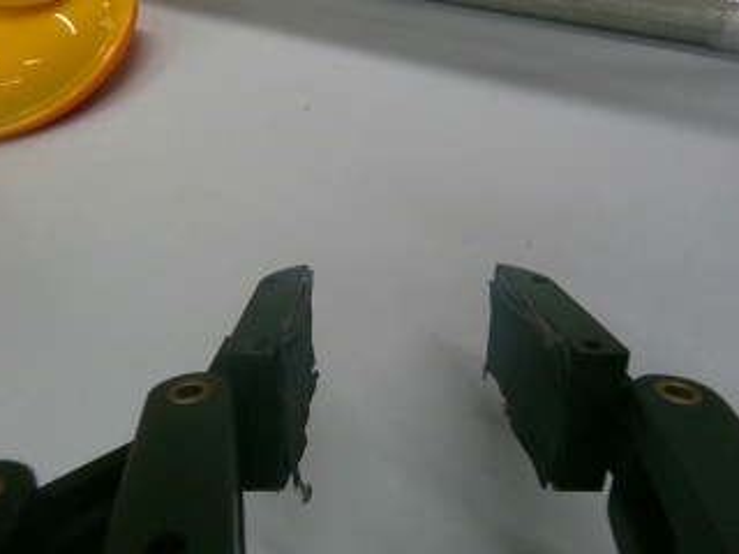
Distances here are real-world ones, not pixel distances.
point x=710, y=499 / point x=578, y=56 distance	17.9 cm
est. distance point x=15, y=95 to point x=70, y=345	15.3 cm
lens-to-point x=15, y=95 distance	22.8 cm
nearer the camera, point x=573, y=49 or point x=70, y=345	point x=70, y=345
spatial distance point x=553, y=135 to point x=61, y=442	17.1 cm
